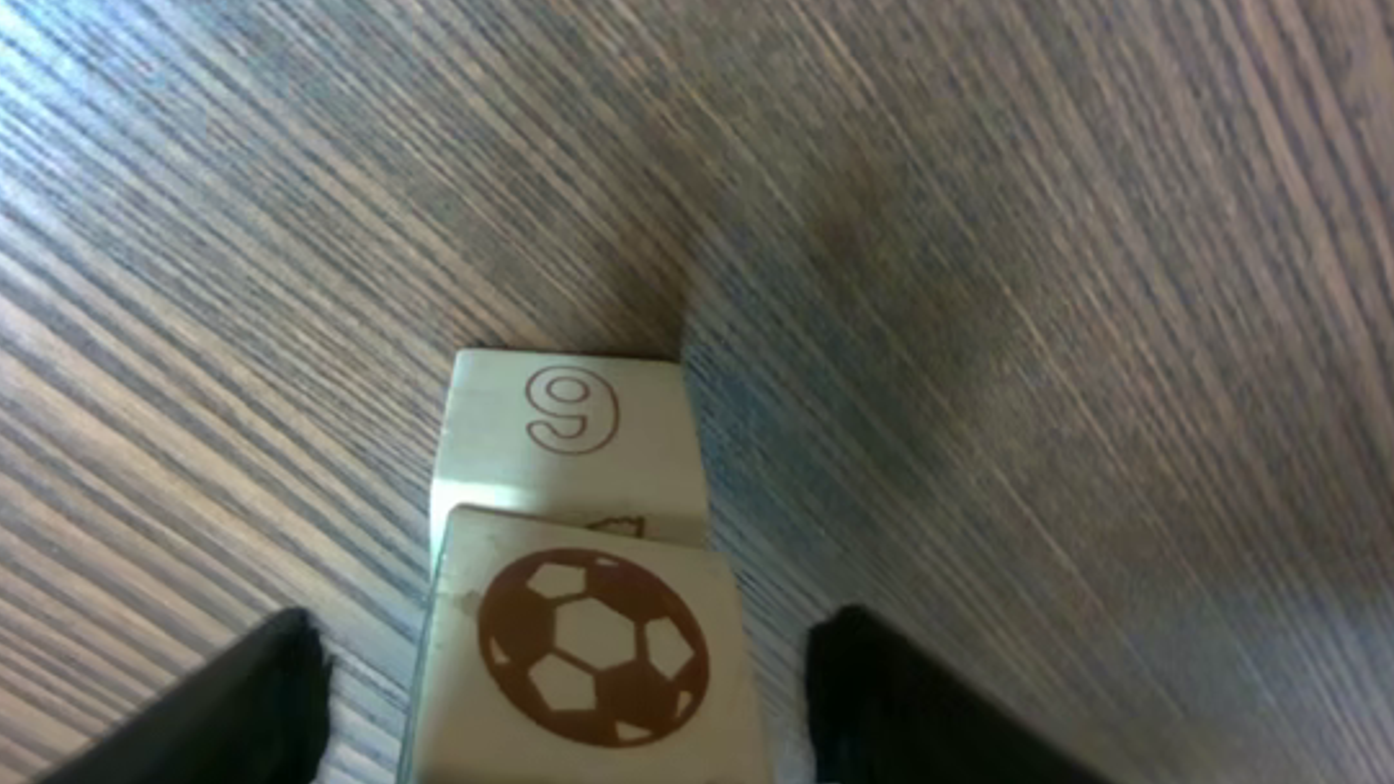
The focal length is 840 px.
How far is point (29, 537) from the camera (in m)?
0.131
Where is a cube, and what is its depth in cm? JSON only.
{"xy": [586, 707], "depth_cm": 6.7}
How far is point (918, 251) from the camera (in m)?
0.107
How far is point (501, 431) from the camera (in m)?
0.097
